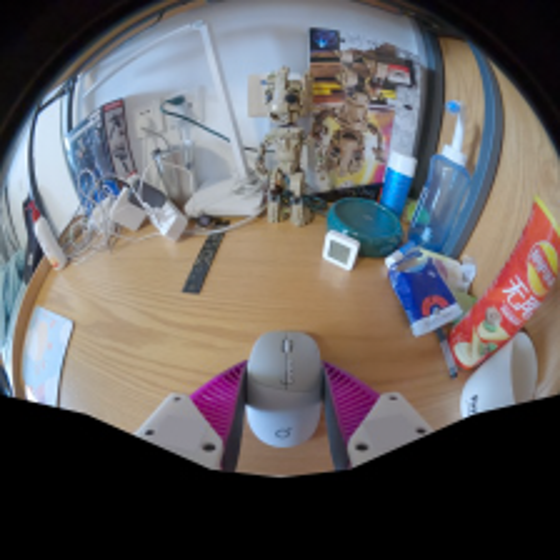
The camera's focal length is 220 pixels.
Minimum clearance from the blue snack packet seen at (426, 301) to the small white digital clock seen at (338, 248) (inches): 1.8
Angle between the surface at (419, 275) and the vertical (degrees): 80
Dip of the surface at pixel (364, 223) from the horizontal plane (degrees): 8
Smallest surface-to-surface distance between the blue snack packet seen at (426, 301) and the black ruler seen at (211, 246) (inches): 9.1
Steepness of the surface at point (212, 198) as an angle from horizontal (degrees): 2
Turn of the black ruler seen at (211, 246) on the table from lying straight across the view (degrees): 84
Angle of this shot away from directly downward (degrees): 41
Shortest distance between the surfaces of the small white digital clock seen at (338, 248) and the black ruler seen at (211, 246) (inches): 5.9
